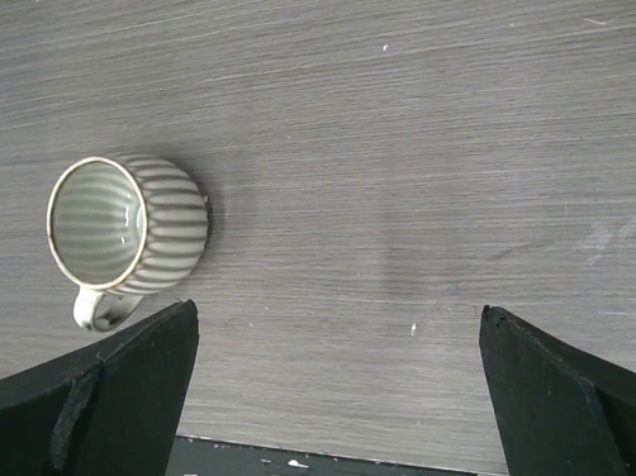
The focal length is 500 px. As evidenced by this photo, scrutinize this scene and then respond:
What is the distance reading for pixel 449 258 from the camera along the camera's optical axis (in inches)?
12.90

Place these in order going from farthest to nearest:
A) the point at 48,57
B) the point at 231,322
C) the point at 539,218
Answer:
the point at 48,57, the point at 231,322, the point at 539,218

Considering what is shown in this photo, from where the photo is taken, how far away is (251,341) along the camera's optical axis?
0.377 m

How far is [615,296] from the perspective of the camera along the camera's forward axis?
0.294 meters

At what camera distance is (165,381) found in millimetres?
124

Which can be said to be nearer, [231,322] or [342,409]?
[342,409]

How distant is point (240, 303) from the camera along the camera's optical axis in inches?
14.98

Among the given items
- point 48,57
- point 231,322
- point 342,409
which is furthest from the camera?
point 48,57

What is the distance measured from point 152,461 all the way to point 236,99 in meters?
0.308

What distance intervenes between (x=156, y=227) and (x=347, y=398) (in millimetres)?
177

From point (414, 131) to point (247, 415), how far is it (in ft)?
0.804

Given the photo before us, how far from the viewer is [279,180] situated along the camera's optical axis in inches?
14.51

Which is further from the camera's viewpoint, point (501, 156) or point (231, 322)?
point (231, 322)

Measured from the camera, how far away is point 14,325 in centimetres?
45.8

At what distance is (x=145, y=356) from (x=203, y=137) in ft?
0.989

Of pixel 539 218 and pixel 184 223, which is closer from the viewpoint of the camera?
pixel 539 218

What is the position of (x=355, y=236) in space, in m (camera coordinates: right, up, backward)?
(0.027, 0.001, -0.350)

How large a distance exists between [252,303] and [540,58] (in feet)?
0.850

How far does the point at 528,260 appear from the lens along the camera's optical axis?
31.0 cm

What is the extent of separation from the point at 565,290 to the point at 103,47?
401mm

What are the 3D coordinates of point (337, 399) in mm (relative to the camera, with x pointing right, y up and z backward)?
(14, -117, -355)

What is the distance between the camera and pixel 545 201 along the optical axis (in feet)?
1.008

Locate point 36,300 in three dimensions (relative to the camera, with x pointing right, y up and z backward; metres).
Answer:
(-0.250, -0.056, -0.449)
